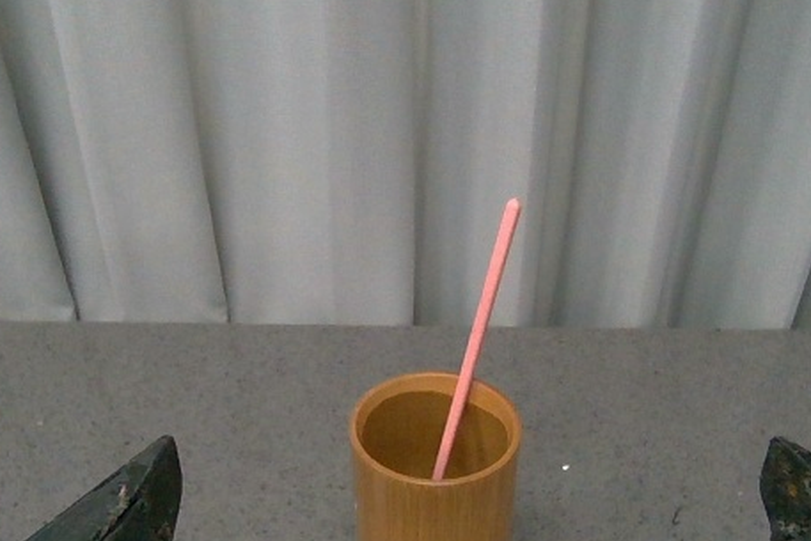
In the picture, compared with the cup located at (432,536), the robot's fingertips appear higher.
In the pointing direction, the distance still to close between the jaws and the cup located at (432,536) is 15.0 centimeters.
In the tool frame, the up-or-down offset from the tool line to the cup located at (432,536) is 18.7 centimeters down.
